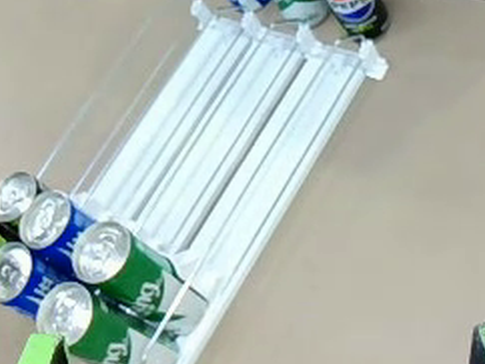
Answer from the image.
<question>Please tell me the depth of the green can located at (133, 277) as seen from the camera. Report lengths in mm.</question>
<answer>Measured from the camera, the green can located at (133, 277) is 525 millimetres away.</answer>
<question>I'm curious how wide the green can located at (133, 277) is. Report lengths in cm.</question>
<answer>The breadth of the green can located at (133, 277) is about 5.0 centimetres.</answer>
